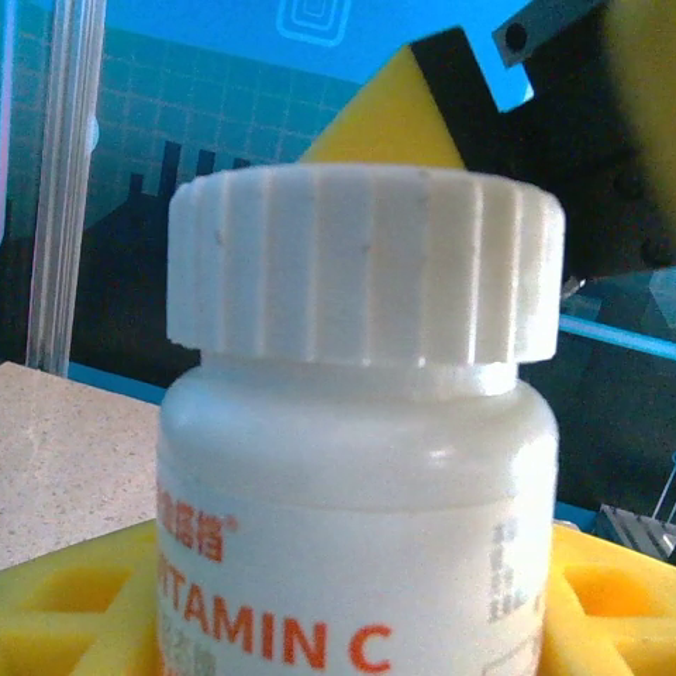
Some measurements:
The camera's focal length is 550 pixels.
> Say how far the ribbed white cap at (328, 264) is from the white plastic bottle at (357, 447).
13 millimeters
> Checking: how far is the white plastic bottle from my camera right now?
40 millimeters
> Need depth of the ribbed white cap from the camera.
40 millimeters
> Estimate the physical length of the ribbed white cap from the picture.
36 millimeters
> Teleop here, how wide is the ribbed white cap so I can set the jaws?
15 millimeters
